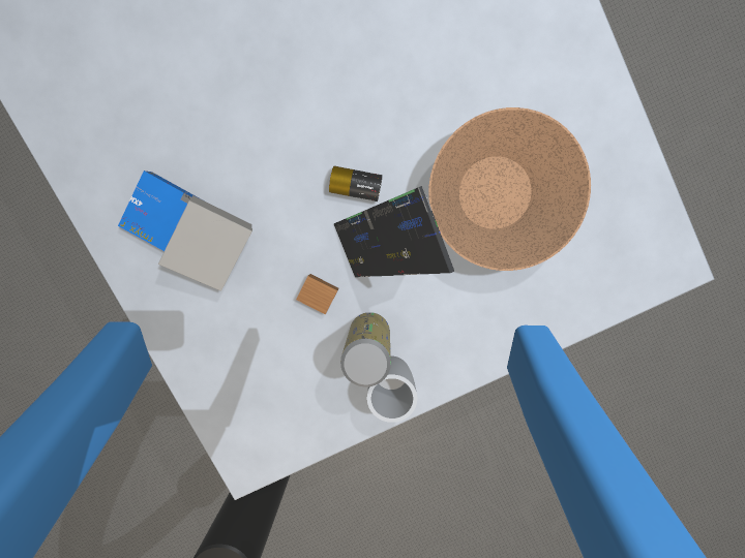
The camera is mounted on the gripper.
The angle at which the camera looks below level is 81 degrees.
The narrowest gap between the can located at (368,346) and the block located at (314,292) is 0.036 m.
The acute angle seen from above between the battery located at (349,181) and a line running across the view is 11 degrees.
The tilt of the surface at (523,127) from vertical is 31 degrees.
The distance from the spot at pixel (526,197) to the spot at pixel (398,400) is 0.300 m.
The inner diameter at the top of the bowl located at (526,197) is 0.172 m.
